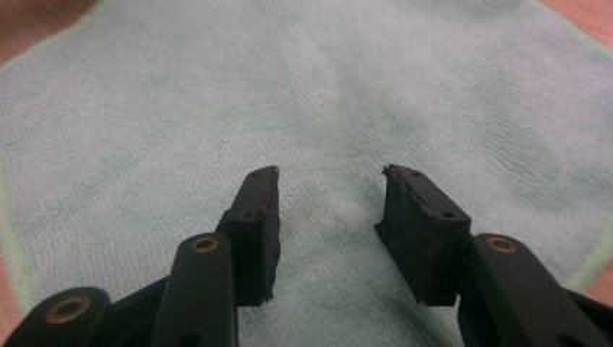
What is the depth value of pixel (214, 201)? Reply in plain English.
About 130 mm from the camera.
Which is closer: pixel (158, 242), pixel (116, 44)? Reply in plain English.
Pixel (158, 242).
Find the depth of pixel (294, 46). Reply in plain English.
I'd say 179 mm.
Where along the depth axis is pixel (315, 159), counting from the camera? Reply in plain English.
The depth is 144 mm.
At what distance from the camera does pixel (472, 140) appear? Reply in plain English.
Somewhere near 153 mm.
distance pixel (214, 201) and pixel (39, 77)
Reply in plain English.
It comes to 140 mm.
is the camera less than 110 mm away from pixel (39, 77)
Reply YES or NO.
NO
